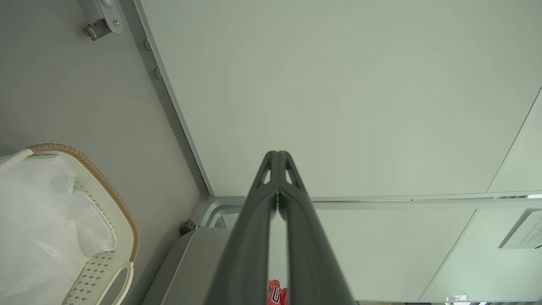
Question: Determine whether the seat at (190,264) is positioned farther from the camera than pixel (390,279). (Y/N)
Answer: N

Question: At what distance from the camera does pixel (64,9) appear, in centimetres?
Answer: 47.8 cm

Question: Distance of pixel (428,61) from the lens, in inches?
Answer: 23.3 in

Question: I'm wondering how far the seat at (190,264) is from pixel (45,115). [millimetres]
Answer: 570 mm

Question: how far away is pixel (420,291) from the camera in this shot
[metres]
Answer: 1.163 m

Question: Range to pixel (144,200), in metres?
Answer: 0.676 m

